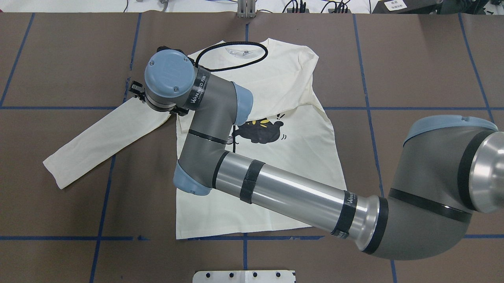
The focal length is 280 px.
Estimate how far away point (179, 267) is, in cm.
73.1
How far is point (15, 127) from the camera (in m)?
0.862
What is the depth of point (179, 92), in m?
0.451
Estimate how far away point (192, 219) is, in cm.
77.1
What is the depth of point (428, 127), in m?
0.424
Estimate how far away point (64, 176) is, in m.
0.802
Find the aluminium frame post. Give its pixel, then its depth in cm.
(245, 8), 99.1 cm
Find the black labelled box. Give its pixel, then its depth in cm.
(384, 6), 111.3 cm
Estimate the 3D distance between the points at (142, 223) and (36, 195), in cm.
32.2
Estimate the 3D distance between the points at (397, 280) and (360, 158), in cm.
34.0
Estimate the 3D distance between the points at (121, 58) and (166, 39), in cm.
16.9
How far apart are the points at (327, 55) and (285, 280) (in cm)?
74.0
